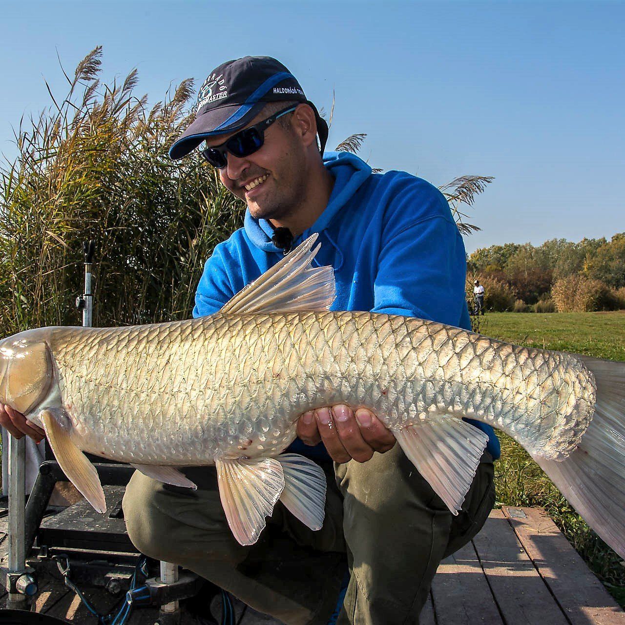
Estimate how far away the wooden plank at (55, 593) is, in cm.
250.6
